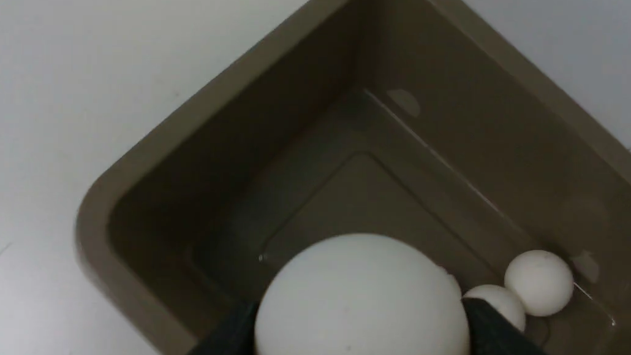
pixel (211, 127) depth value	11 inches.
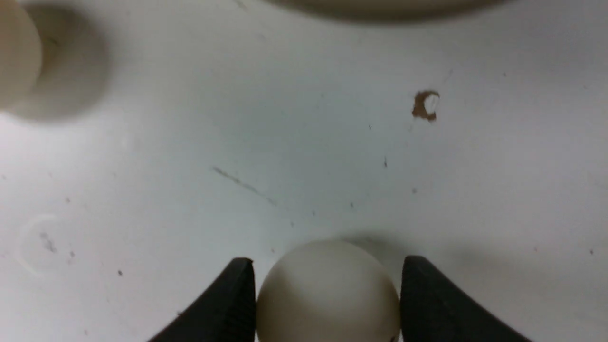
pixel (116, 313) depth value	5 inches.
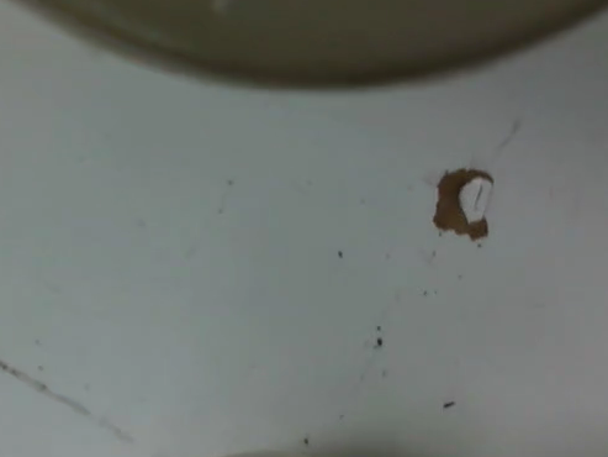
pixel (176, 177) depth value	6 inches.
